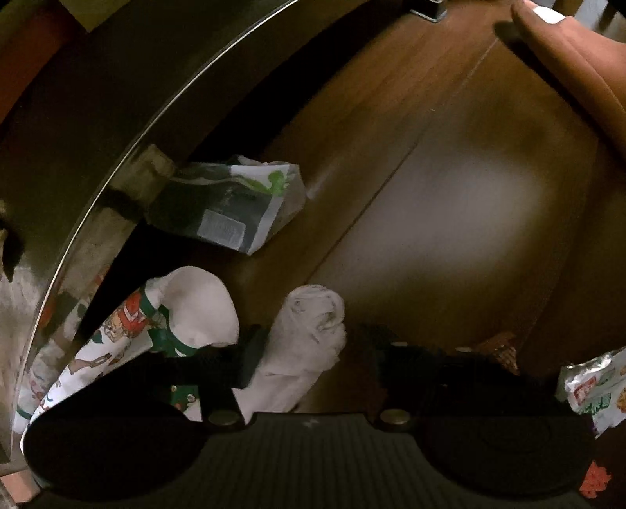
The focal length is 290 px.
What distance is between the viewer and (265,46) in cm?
11.0

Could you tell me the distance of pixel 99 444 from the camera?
3.9 centimetres

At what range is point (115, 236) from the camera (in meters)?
0.12

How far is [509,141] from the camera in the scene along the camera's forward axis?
0.17 meters

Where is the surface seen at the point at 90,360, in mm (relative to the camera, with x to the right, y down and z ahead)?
(-115, 53, 115)

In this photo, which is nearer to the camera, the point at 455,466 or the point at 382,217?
the point at 455,466

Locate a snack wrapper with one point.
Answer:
[595, 387]

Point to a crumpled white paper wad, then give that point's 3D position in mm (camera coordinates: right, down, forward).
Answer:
[309, 325], at (0, 32, 142)

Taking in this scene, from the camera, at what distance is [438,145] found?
17.7 centimetres

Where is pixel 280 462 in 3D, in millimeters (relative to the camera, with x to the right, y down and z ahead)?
(-6, 38, 45)

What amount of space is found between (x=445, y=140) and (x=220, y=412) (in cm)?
20.3

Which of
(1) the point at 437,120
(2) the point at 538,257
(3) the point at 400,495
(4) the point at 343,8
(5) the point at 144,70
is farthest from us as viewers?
(1) the point at 437,120

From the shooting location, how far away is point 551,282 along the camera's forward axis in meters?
0.15

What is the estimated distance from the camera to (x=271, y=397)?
142 mm

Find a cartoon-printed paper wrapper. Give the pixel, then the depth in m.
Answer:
[128, 336], 0.129 m

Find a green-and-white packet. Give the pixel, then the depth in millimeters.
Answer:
[234, 203], 173 millimeters

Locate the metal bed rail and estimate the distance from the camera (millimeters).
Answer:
(117, 156), 92 millimeters

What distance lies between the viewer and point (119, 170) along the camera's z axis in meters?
0.10

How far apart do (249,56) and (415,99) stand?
5.28 inches

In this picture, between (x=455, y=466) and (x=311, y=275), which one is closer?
(x=455, y=466)

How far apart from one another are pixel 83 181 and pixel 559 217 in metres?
0.28

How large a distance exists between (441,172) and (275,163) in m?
0.11
